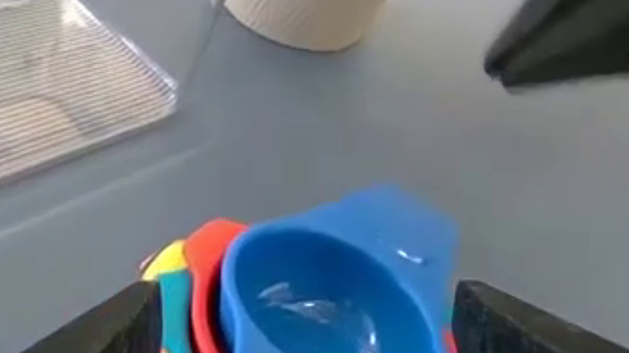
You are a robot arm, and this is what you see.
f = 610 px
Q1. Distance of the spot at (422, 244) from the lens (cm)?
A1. 16.4 cm

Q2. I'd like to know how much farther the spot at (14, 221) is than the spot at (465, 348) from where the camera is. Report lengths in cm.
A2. 10.6 cm

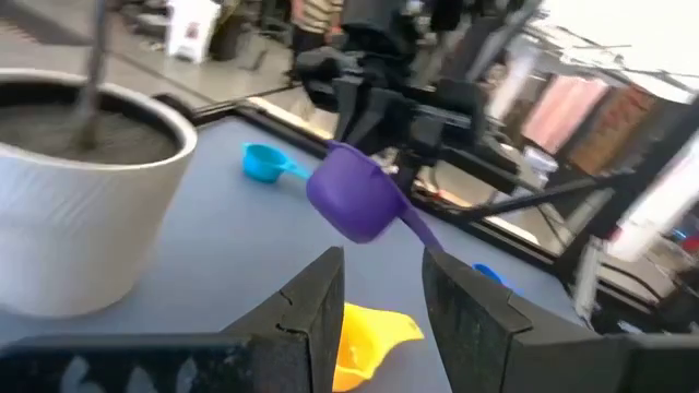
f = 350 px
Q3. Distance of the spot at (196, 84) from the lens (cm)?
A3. 316.8 cm

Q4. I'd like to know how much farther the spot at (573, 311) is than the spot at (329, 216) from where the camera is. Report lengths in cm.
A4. 33.5 cm

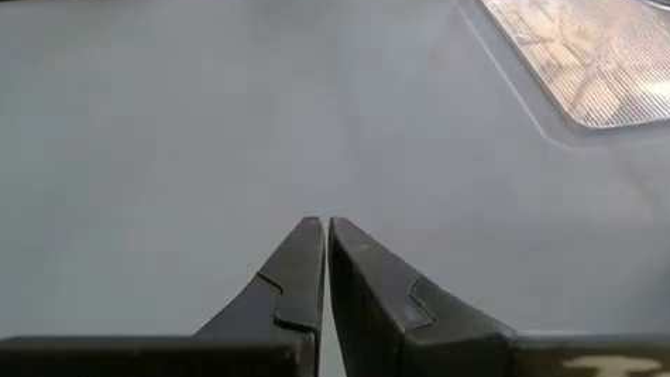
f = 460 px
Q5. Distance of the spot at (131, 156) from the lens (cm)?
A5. 30.6 cm

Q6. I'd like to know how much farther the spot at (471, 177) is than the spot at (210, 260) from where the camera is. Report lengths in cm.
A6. 4.0 cm

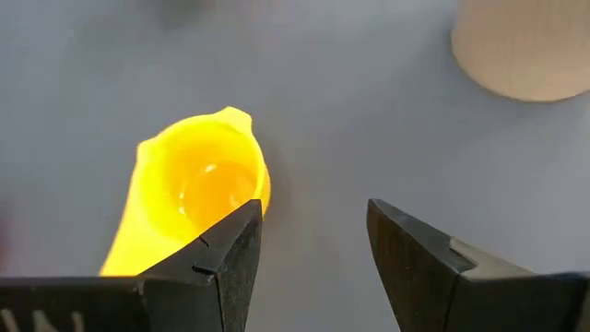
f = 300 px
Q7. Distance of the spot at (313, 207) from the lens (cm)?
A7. 18.5 cm

